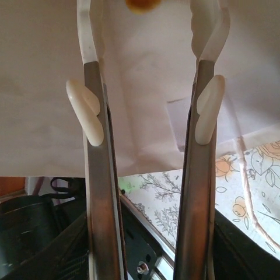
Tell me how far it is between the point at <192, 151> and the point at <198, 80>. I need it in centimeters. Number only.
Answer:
2.8
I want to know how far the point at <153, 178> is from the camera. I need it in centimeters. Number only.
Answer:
25.0
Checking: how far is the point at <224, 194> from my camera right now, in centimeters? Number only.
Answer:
18.9
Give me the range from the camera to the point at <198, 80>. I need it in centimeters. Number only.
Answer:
8.7
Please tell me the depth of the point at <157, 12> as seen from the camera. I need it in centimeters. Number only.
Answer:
21.2
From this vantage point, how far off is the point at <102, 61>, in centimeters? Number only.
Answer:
9.7
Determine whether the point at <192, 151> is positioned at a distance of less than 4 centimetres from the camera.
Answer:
Nope.
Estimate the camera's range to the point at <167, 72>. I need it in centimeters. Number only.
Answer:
21.7
